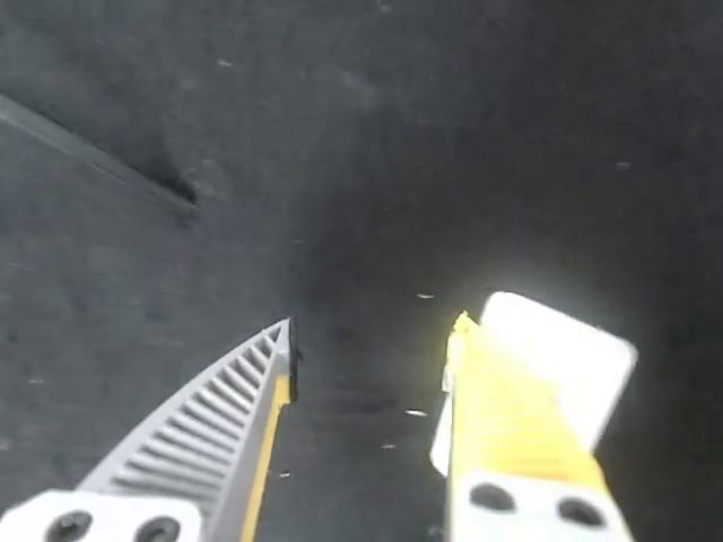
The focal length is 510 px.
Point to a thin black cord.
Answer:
[102,157]

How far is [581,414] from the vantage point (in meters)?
0.146

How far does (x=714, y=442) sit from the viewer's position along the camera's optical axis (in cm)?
14.7

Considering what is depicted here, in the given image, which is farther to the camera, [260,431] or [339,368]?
[339,368]

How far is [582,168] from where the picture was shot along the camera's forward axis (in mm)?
136

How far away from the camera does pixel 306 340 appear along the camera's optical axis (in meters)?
0.143

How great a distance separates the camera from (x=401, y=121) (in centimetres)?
13.4

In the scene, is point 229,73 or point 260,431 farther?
point 229,73

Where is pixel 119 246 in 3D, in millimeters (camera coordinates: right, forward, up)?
(-61, 138, 5)

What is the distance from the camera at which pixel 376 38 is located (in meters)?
0.131

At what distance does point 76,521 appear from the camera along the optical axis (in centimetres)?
6.9

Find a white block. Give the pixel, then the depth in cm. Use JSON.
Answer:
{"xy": [569, 359], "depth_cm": 14.4}

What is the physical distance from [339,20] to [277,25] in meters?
0.016

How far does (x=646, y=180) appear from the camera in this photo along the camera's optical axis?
0.136 m

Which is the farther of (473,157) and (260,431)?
(473,157)

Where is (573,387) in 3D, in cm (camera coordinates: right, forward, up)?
(6.3, 14.5, -3.5)

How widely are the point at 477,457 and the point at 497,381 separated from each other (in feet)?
0.074

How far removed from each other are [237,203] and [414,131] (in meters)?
0.050

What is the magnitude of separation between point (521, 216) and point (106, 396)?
12.5 cm
